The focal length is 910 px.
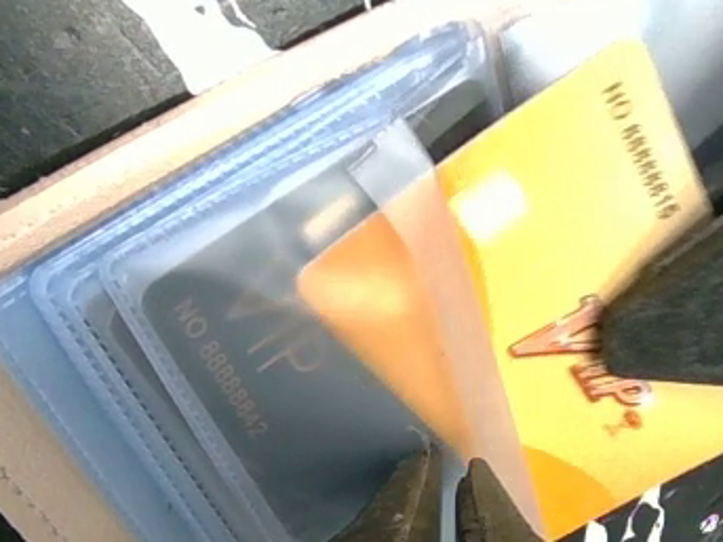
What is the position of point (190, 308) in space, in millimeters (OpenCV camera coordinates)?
(-22, 5, 124)

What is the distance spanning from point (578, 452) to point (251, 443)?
55 millimetres

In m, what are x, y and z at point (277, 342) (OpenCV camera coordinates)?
(-0.012, 0.010, 0.130)

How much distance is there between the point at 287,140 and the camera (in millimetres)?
122

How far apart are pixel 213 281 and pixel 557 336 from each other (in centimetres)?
5.2

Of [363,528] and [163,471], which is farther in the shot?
[163,471]

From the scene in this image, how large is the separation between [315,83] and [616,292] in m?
0.05

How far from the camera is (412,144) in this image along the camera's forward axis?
12.6 centimetres

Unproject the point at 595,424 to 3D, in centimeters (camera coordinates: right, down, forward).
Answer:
(3.9, 2.6, 14.9)

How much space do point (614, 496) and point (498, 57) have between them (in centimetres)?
7.9

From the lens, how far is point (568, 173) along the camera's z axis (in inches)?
5.02

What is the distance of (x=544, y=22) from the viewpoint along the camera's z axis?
0.13 metres

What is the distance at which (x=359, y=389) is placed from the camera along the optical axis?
0.450 feet

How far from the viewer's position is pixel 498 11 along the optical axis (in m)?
0.13

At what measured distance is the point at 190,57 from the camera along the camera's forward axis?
11.6 cm

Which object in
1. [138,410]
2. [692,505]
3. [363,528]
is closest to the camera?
[363,528]

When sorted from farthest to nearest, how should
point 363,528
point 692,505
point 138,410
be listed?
point 692,505 > point 138,410 > point 363,528

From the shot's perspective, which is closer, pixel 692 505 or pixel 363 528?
pixel 363 528

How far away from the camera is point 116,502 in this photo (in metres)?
0.13

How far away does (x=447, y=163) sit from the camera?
4.90 inches

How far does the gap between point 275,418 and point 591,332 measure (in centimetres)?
5.0

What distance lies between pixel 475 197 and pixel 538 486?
0.06m
